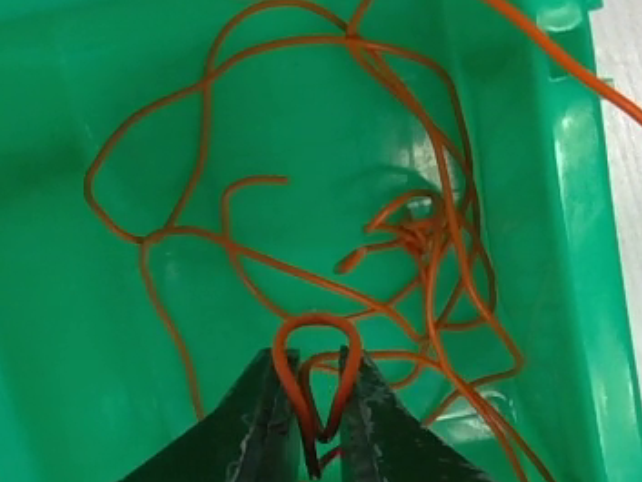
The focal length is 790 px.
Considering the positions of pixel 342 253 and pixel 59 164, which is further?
pixel 342 253

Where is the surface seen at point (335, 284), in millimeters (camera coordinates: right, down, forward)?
(4, 12, 210)

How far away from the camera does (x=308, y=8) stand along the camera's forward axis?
194mm

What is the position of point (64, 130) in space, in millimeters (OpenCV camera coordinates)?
(-62, -27, 193)

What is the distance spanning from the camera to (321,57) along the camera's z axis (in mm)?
199

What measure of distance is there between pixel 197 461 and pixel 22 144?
0.338 ft

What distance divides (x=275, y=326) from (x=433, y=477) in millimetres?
133

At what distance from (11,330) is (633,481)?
117mm

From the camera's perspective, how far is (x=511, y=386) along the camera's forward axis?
8.39 inches

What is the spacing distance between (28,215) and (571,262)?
108 mm

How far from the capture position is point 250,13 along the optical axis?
7.69 inches

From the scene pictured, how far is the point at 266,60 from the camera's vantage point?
199 mm

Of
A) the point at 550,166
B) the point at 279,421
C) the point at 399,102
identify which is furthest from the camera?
the point at 399,102

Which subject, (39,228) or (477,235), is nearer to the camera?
(39,228)

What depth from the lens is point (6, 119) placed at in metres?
0.162

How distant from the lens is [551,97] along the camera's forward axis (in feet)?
0.416

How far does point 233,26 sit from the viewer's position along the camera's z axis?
7.73 inches

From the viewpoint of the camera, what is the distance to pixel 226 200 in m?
0.206

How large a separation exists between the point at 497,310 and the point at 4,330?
12.0 centimetres

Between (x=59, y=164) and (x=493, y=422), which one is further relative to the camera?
(x=493, y=422)

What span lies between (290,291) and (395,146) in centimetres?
4.8

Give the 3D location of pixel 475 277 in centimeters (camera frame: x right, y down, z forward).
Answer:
(4.1, 1.0, 20.7)

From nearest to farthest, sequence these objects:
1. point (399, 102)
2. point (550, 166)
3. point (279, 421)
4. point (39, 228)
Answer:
point (279, 421) < point (550, 166) < point (39, 228) < point (399, 102)
